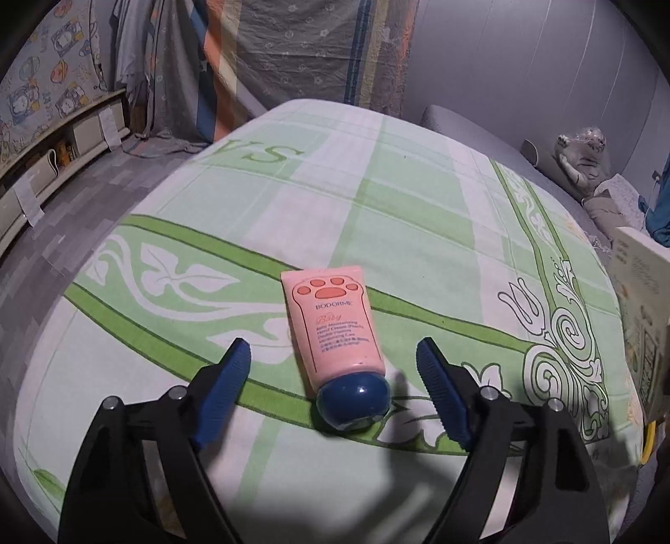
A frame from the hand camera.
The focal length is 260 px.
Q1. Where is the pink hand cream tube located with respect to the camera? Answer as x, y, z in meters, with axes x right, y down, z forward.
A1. (-0.003, 0.017, 0.134)

